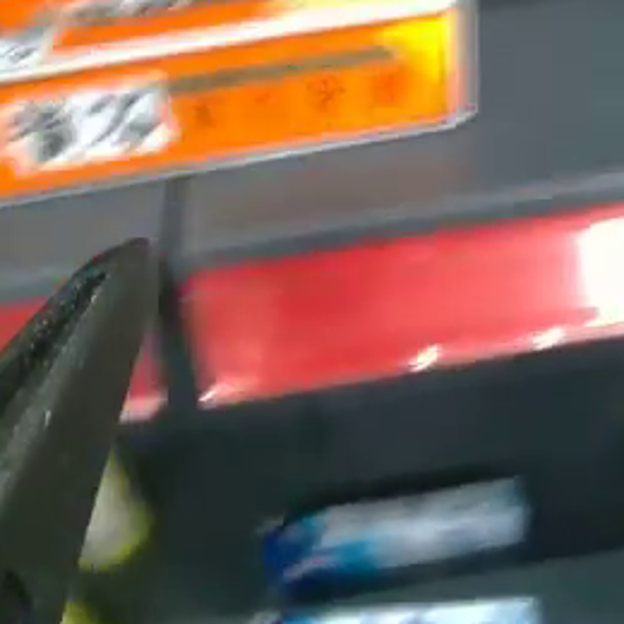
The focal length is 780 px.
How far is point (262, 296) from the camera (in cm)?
24.2
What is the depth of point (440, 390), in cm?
74.5
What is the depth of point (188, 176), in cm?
27.1
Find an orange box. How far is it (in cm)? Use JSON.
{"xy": [18, 116], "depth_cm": 25.0}
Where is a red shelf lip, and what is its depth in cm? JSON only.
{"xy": [450, 296], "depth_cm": 24.7}
